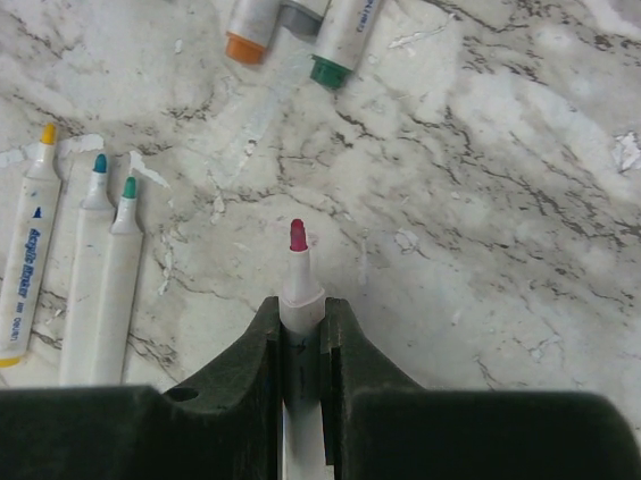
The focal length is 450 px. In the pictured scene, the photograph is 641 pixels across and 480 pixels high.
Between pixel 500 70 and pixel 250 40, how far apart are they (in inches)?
2.91

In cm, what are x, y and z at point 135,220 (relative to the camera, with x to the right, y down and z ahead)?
(-7.0, -0.7, 17.1)

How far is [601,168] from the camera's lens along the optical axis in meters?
0.129

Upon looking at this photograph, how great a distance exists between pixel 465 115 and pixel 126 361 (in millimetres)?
164

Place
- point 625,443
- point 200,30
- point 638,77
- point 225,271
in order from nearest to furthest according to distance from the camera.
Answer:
point 625,443 → point 638,77 → point 200,30 → point 225,271

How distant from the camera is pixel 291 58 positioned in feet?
0.466

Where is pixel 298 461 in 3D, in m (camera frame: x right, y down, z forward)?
(-0.007, 0.068, 0.135)

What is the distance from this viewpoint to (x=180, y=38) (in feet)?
0.488

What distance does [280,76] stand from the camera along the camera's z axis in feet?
0.474

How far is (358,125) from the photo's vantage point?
0.143 m

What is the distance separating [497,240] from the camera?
0.141 m

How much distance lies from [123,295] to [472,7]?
15.6 cm

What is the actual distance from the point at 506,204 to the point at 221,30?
106 millimetres

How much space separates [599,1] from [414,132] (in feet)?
0.193

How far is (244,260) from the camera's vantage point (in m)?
0.164

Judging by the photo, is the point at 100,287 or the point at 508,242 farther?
the point at 100,287

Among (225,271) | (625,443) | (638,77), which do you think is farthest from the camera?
(225,271)

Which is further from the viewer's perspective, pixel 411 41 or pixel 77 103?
pixel 77 103

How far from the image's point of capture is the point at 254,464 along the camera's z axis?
0.225ft

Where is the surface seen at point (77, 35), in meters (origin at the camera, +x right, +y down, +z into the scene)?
(-0.084, -0.071, 0.157)

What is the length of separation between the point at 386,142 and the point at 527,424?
0.389ft

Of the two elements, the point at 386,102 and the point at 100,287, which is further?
the point at 100,287

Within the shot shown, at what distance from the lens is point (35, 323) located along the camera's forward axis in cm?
19.7
